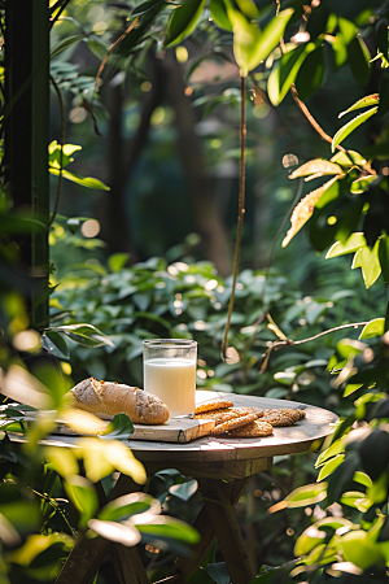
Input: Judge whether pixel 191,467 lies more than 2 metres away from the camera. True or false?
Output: False
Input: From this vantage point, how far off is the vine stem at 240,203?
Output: 150.2 centimetres
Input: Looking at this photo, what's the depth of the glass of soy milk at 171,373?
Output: 148.7 centimetres
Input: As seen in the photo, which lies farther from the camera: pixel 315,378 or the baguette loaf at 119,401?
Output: Pixel 315,378
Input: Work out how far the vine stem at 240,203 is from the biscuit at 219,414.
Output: 33.2 centimetres
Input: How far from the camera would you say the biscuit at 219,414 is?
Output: 146.3 centimetres
